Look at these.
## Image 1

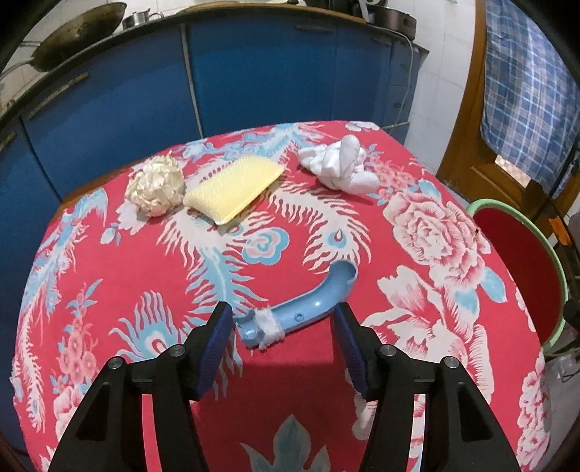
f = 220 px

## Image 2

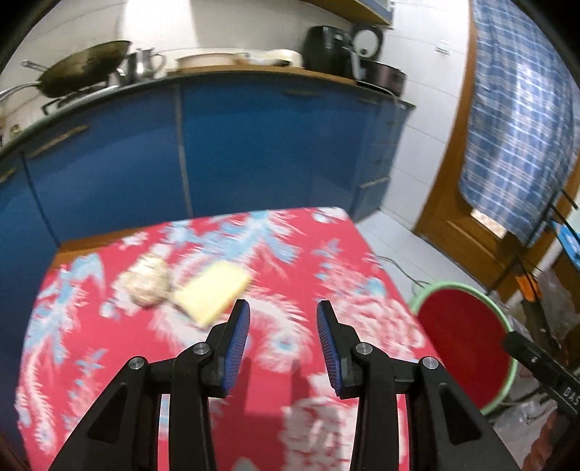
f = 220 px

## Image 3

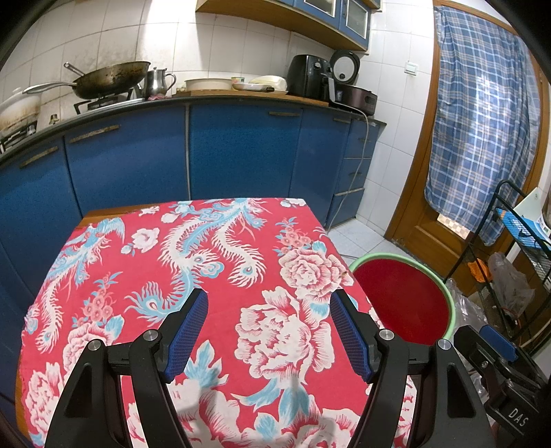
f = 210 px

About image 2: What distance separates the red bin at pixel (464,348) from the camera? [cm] 33.2 centimetres
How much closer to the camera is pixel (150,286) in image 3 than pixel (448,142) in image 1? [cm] 68.3 centimetres
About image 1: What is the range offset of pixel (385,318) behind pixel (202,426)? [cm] 3.7 centimetres
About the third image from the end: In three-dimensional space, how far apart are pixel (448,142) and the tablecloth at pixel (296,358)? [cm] 144.8 centimetres
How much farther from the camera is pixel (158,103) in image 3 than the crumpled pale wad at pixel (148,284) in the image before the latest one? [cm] 23.5 centimetres
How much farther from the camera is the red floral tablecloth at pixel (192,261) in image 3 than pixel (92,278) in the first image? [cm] 16.9 centimetres
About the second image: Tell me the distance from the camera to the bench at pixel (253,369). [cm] 19.2 centimetres
